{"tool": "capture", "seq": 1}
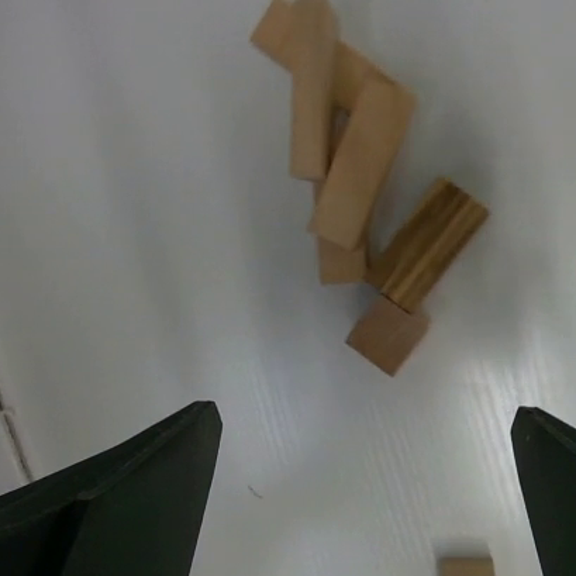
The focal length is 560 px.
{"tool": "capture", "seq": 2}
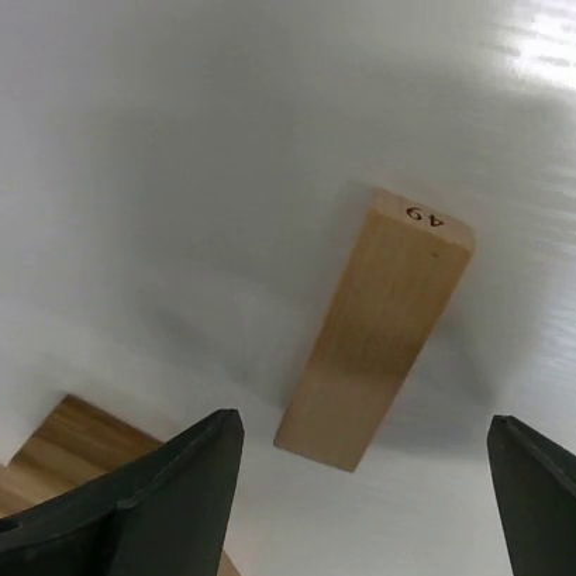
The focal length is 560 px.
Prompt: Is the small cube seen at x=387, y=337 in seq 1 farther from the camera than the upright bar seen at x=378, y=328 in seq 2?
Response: yep

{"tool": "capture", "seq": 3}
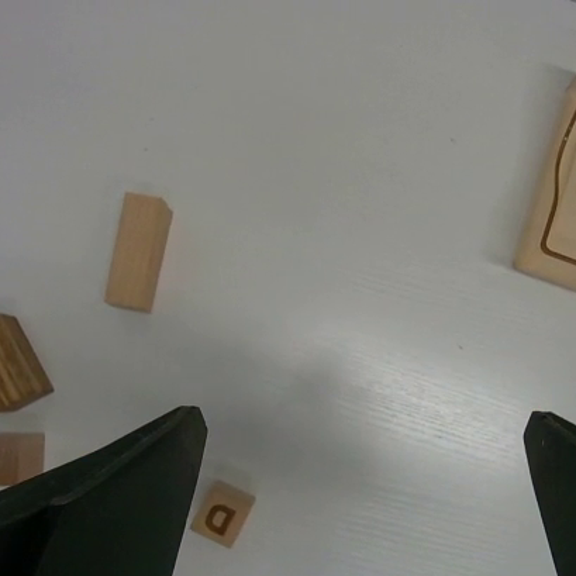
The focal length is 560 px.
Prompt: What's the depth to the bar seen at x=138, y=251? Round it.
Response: 36 cm

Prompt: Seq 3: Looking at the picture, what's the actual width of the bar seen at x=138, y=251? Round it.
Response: 3 cm

